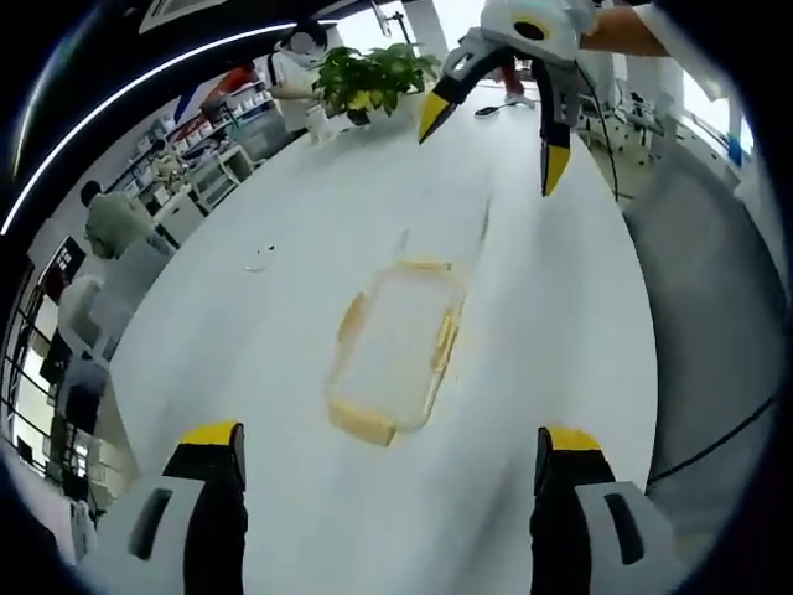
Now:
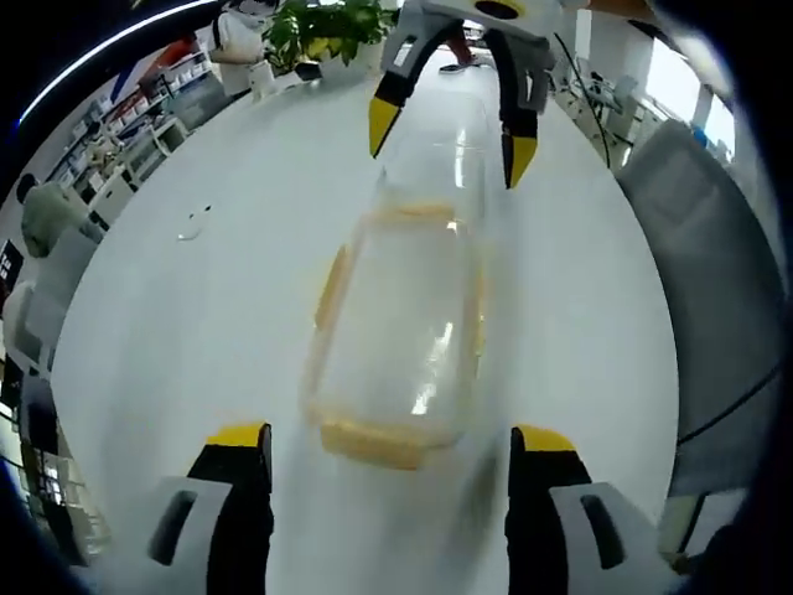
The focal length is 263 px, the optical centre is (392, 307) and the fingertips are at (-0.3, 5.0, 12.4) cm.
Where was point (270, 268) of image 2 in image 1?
[317, 301]
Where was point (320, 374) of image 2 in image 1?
[335, 382]
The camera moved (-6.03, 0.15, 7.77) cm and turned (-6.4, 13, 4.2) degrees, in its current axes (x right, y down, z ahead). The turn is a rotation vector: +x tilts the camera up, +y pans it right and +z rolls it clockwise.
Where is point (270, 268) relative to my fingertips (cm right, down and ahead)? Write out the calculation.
In image 1: (317, 301)
Lens distortion: too large to triangulate
Depth ≈ 22.5 cm
Right of the camera ≈ -11.3 cm
Down from the camera ≈ -3.6 cm
From the fingertips = (right, down, depth) − fingertips = (-11.3, -3.6, 22.5) − (-0.3, 5.0, 12.4) = (-11.0, -8.6, 10.1) cm
Would the fingertips close on that exact spot? no
